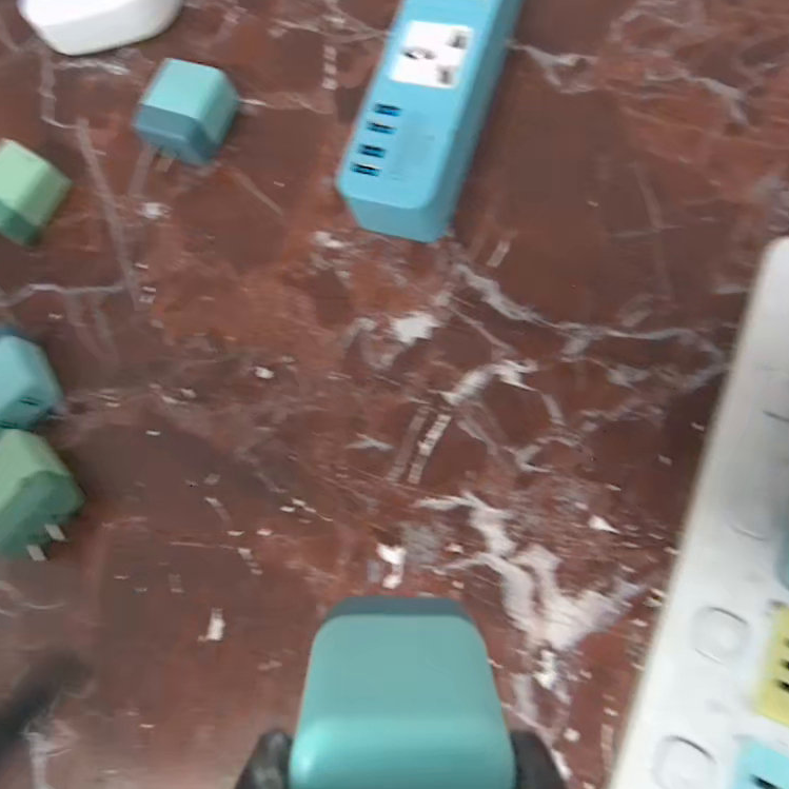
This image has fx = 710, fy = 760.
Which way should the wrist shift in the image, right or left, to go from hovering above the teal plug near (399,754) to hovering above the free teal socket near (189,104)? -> Left
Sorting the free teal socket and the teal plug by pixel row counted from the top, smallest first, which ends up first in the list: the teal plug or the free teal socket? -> The free teal socket
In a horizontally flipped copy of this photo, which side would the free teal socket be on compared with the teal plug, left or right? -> Right
